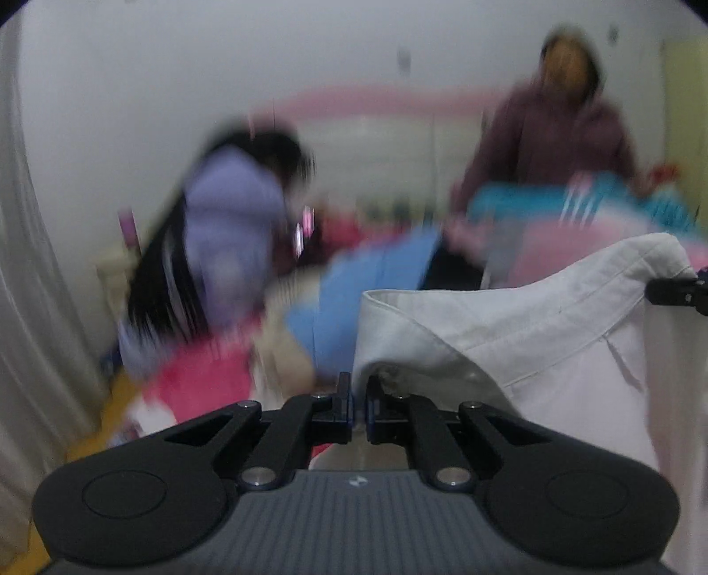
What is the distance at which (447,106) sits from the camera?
1077 millimetres

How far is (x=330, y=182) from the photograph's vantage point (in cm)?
120.7

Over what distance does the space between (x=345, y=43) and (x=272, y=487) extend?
133.4cm

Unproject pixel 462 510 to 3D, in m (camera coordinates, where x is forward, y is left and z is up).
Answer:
(0.050, -0.019, -0.037)

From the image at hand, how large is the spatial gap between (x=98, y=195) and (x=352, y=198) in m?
1.133

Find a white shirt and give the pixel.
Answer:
[522,336]

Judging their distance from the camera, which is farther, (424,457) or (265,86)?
(265,86)

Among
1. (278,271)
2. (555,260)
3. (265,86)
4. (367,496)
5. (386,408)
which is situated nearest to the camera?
(367,496)

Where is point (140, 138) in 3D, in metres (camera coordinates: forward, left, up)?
(1.014, 0.876, 0.682)

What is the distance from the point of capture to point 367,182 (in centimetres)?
121.4

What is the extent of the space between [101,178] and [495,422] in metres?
1.609

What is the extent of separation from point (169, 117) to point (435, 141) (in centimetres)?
105.4

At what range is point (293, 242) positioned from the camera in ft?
2.757

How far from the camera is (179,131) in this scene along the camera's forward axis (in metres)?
1.033

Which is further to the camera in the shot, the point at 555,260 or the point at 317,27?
the point at 317,27

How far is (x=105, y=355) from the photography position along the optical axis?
1226mm

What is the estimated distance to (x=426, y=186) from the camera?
1.228 m

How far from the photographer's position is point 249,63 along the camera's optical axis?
94.3cm
